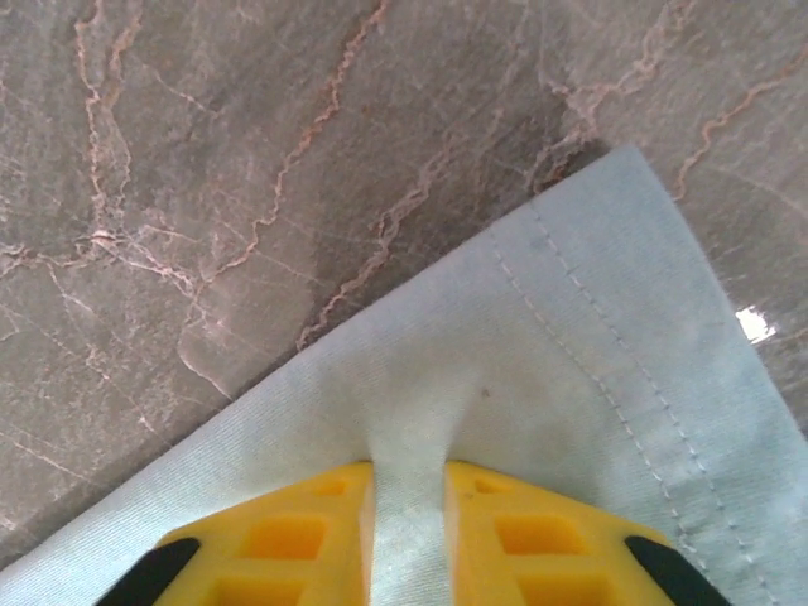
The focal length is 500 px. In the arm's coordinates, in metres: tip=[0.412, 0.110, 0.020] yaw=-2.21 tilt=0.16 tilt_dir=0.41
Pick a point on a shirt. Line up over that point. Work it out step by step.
Shirt: pixel (568, 379)
Spot straight below the gripper: (411, 484)
Gap right in the picture: about 0.026 m
Gap up in the picture: about 0.025 m
Picture right, in the arm's axes = (cos(yaw), sin(yaw)) = (cos(-2.21), sin(-2.21)) = (-0.597, -0.803)
Picture up, in the arm's axes = (-sin(yaw), cos(yaw)) = (0.803, -0.597)
Move = gap right * picture right + gap up * picture up = 0.026 * (-0.597, -0.803) + 0.025 * (0.803, -0.597) = (0.005, -0.036) m
Goal = tip + move = (0.412, 0.110) + (0.005, -0.036) = (0.417, 0.074) m
Length of the move = sqrt(0.005^2 + (-0.036)^2) = 0.036 m
Already lined up (within 0.02 m)? 0.036 >= 0.02, so no
